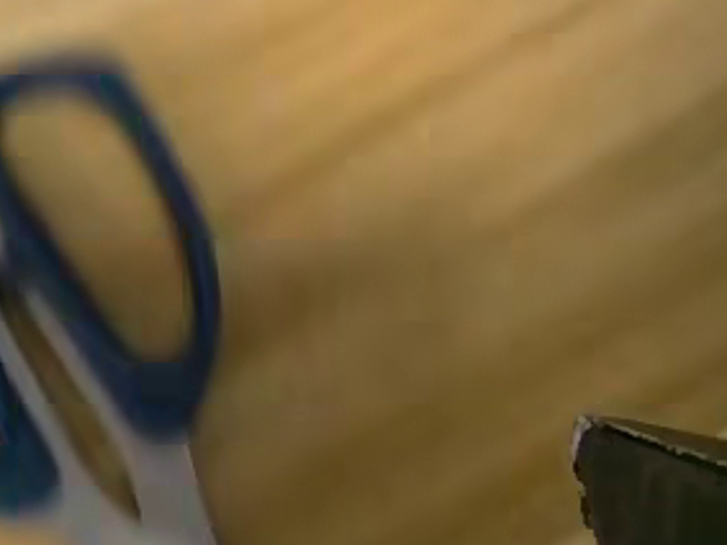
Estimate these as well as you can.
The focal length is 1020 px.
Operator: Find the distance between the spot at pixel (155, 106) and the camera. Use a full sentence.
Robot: In camera coordinates, the spot at pixel (155, 106) has a depth of 20.7 cm.
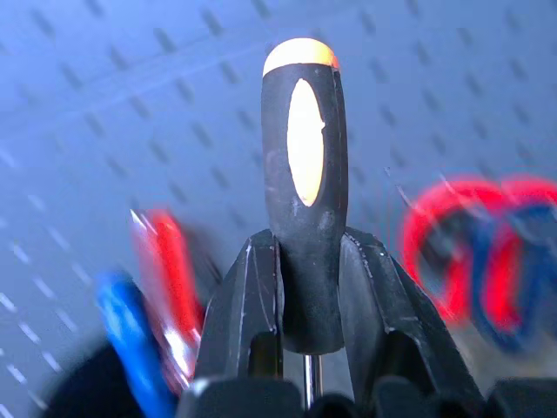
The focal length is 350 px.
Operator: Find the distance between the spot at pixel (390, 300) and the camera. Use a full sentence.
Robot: In camera coordinates, the spot at pixel (390, 300) has a depth of 6.8 cm.
